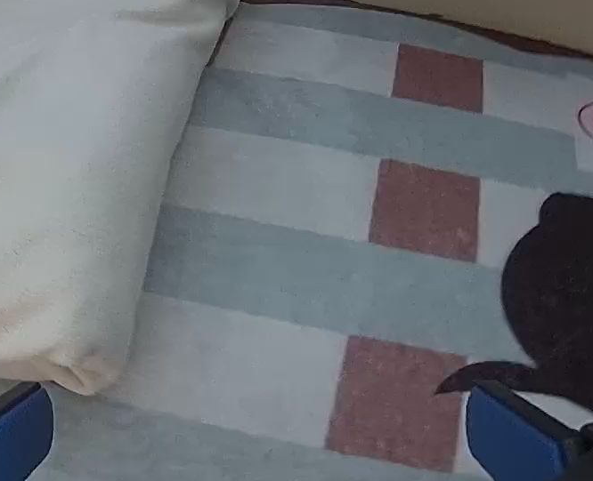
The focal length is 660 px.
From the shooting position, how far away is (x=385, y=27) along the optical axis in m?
0.520

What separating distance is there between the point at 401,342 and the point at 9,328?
0.672ft

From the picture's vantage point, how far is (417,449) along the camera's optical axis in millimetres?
322

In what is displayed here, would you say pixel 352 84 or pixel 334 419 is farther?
pixel 352 84

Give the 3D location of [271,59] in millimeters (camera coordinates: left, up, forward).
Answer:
(18, 138, 493)

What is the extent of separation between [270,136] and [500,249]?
17.0 cm

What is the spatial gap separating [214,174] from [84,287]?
0.459 feet

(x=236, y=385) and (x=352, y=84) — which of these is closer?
(x=236, y=385)

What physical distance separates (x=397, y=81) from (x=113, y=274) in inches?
10.63

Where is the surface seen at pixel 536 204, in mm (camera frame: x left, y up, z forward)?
(-159, 24, 420)

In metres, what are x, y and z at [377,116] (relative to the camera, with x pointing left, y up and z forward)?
(-0.057, 0.087, 0.462)

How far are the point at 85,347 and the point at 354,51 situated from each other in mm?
318

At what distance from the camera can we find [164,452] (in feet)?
1.040

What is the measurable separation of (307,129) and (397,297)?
0.465 ft

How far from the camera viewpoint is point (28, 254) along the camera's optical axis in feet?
1.018

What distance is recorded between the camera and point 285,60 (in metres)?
0.492

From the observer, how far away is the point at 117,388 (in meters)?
0.332

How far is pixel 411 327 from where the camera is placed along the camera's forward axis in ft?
1.193

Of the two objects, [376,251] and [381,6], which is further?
[381,6]

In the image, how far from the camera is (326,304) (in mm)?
372

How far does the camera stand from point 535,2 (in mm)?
485
